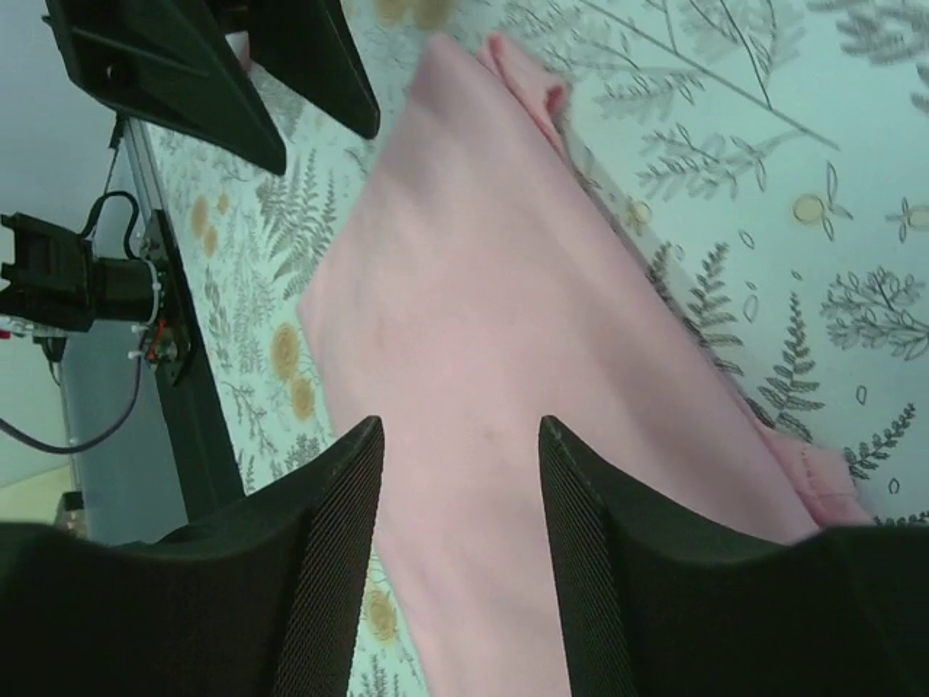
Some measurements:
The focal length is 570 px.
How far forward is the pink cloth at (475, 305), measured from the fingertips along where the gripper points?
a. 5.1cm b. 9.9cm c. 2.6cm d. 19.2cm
b
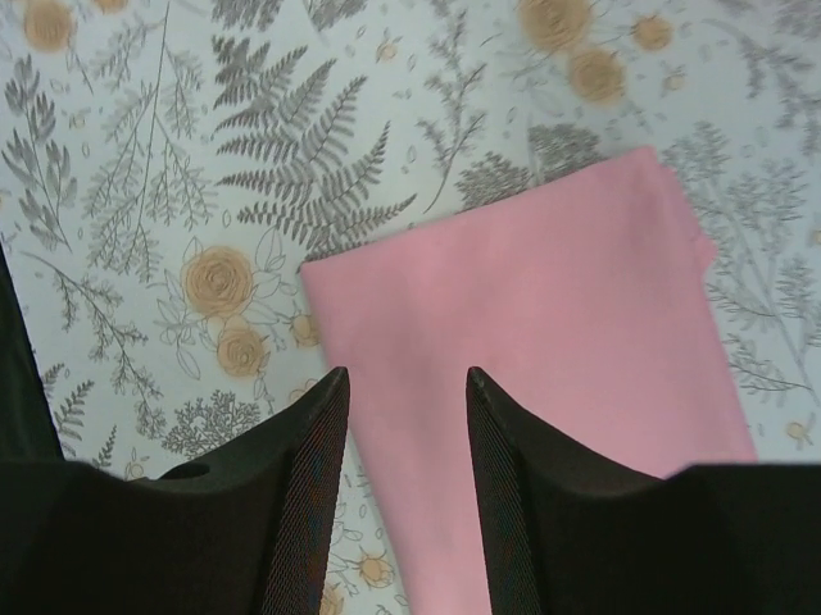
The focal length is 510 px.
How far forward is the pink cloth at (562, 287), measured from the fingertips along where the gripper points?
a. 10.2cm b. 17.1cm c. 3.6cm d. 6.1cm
a
